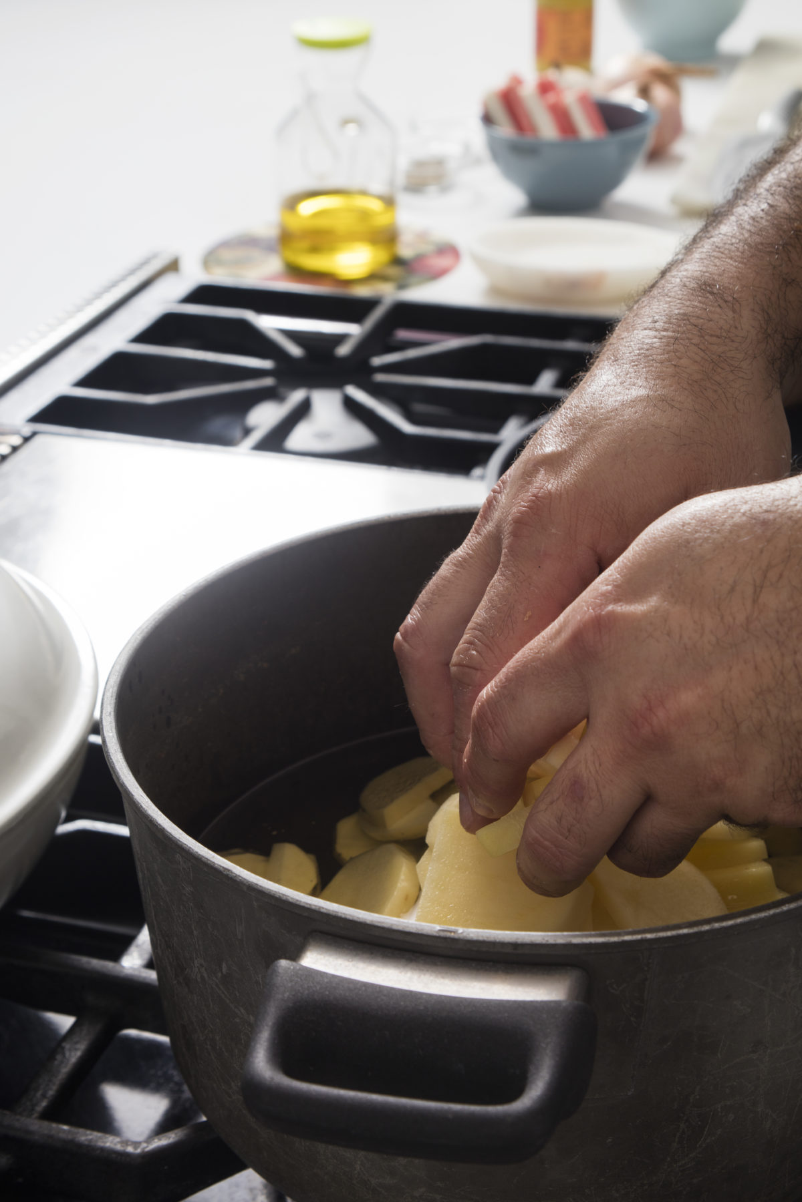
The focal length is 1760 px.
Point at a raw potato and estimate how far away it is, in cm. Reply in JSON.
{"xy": [487, 886], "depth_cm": 74.7}
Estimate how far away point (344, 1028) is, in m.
0.669
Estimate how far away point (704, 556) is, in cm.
71.2
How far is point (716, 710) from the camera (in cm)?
70.4
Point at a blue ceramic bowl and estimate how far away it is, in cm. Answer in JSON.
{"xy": [574, 159], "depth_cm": 140.5}
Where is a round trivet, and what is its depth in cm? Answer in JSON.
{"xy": [389, 279], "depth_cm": 129.9}
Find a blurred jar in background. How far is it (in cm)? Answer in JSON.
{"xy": [337, 159], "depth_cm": 136.8}
